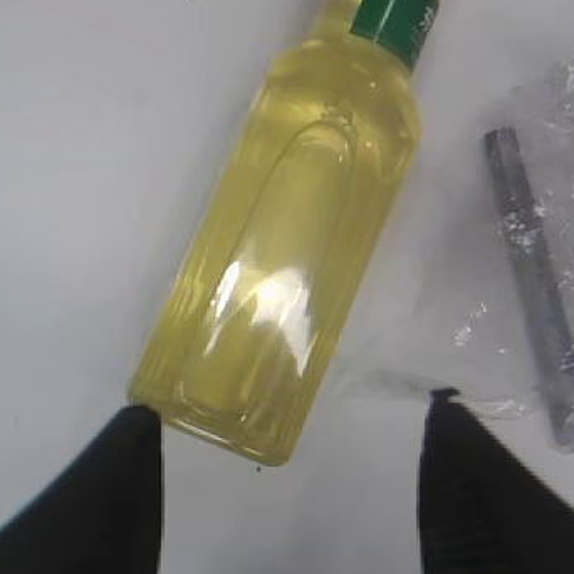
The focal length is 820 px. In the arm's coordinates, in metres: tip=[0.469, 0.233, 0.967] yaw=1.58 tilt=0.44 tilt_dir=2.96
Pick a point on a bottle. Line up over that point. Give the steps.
Bottle: at (250, 323)
Spot straight below the gripper: (244, 374)
Error right in the picture: about 0.002 m
Error up in the picture: about 0.016 m
Picture right, in the arm's axes = (cos(yaw), sin(yaw)) = (cos(1.58), sin(1.58)) = (-0.009, 1.000)
Picture up, in the arm's axes = (-sin(yaw), cos(yaw)) = (-1.000, -0.009)
Move = error right * picture right + error up * picture up = 0.002 * (-0.009, 1.000) + 0.016 * (-1.000, -0.009) = (-0.016, 0.002) m
Goal = tip + move = (0.469, 0.233) + (-0.016, 0.002) = (0.453, 0.235) m
Length of the move = sqrt((-0.016)^2 + 0.002^2) = 0.016 m
Already lined up (within 0.02 m)? 0.016 < 0.02, so yes
